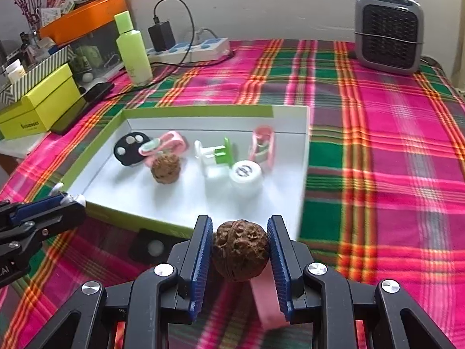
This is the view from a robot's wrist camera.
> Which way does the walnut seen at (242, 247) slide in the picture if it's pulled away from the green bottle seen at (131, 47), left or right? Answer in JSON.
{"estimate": "right"}
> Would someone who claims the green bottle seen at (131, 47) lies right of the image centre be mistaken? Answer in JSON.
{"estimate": "yes"}
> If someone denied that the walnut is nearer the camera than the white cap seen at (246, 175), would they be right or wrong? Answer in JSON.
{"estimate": "wrong"}
